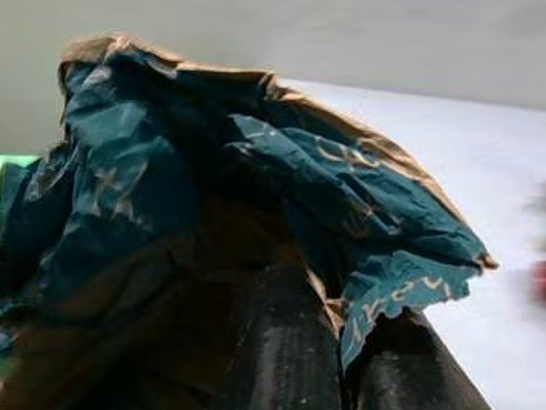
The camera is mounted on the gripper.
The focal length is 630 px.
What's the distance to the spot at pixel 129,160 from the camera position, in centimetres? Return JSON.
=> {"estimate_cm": 10.6}
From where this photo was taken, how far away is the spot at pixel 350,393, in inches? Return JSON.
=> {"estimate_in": 2.9}
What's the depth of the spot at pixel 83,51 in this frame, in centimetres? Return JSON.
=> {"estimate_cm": 11.9}
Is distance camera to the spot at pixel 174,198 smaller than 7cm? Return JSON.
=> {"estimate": false}
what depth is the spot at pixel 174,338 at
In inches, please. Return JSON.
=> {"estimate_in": 5.4}
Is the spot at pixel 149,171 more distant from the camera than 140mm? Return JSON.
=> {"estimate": false}
